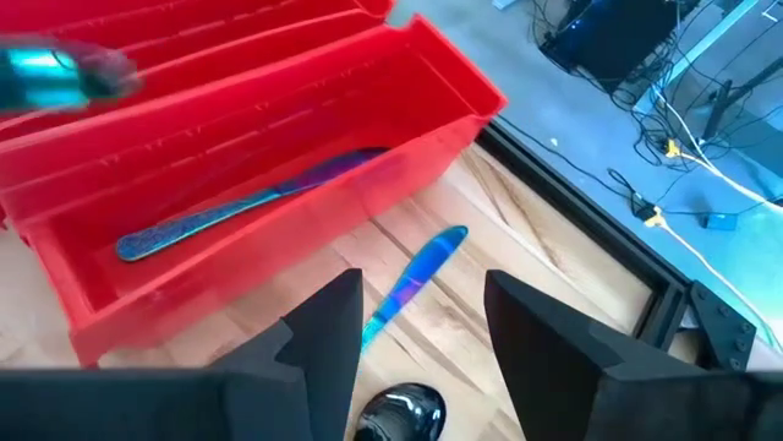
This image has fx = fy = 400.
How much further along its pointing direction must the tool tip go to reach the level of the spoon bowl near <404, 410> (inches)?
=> 4.0 inches
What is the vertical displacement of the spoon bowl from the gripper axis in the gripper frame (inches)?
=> Down: 6.0 inches
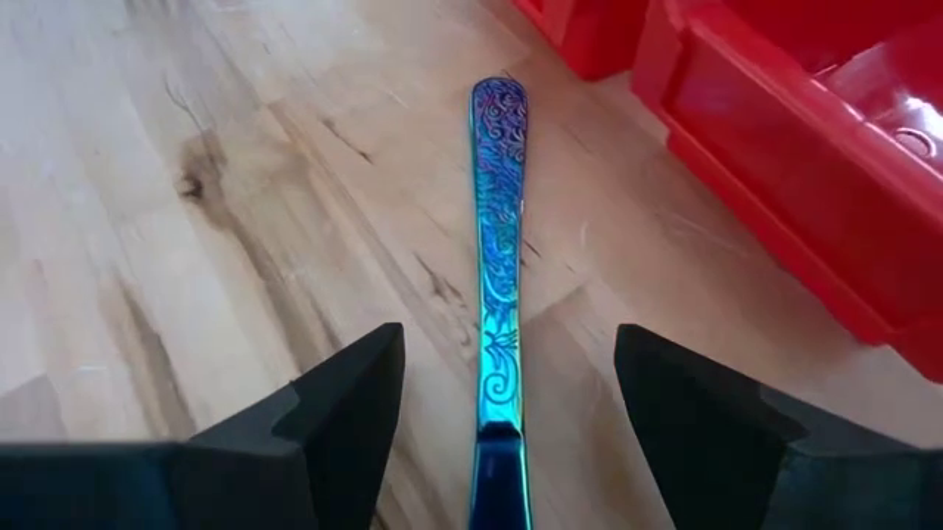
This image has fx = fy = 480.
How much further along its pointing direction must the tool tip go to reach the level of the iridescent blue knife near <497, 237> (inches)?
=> 1.4 inches
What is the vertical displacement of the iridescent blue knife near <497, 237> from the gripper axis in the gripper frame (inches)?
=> Up: 0.6 inches
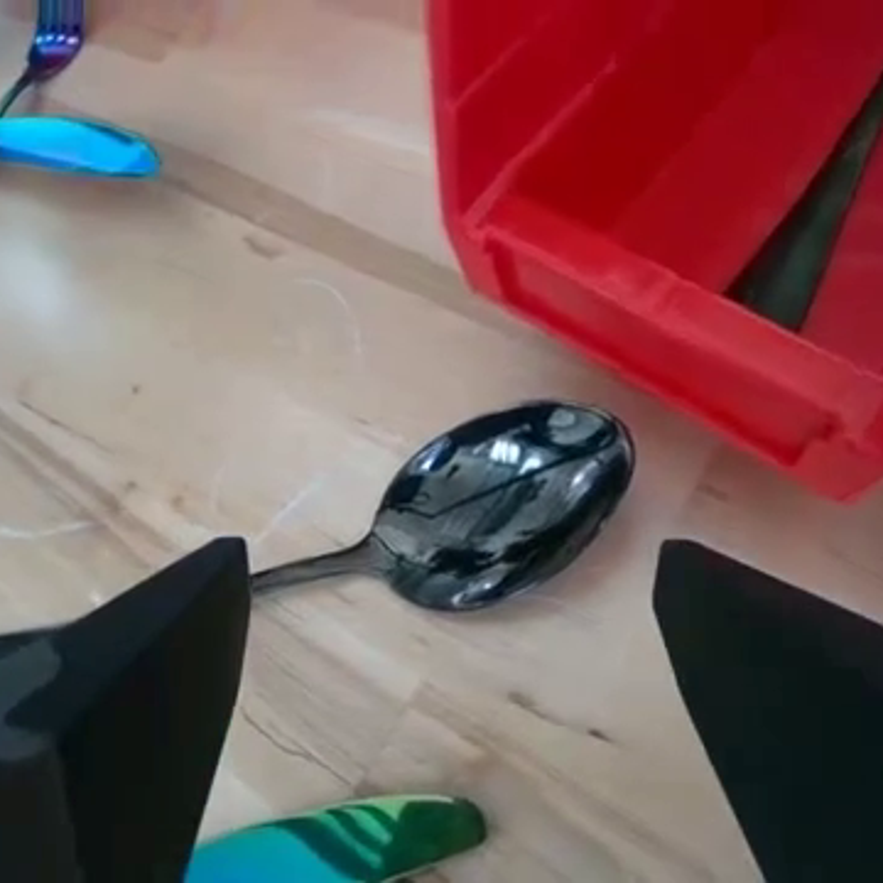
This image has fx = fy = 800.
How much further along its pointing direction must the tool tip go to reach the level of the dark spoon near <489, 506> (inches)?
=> 2.8 inches
